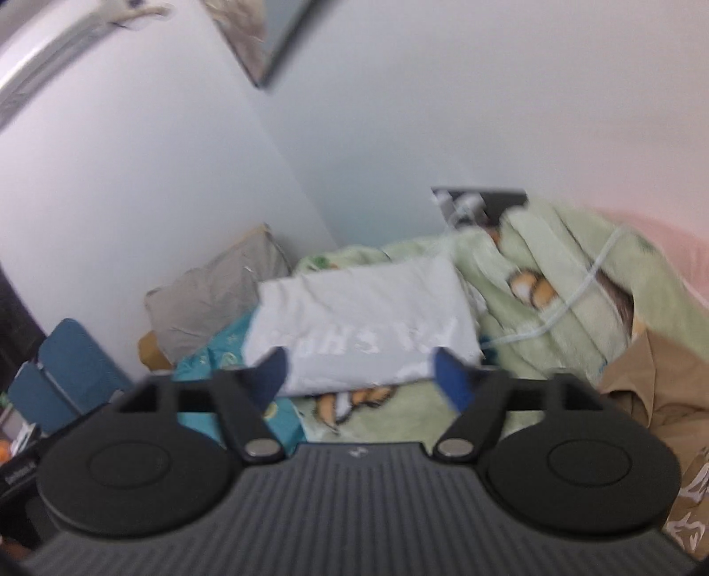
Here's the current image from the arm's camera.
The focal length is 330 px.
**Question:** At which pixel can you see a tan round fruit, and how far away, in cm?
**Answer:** This image doesn't seem to have a tan round fruit in it.

